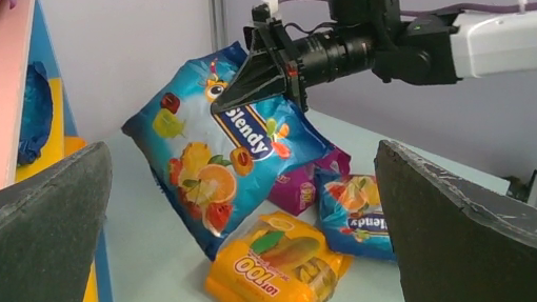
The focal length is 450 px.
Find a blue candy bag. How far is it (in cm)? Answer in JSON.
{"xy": [218, 156], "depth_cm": 45.5}
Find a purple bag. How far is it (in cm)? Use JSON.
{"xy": [293, 195], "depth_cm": 72.8}
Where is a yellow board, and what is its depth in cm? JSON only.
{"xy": [54, 148], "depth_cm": 46.9}
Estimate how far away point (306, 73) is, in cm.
48.3
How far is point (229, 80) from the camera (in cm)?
49.5
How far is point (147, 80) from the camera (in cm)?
98.7
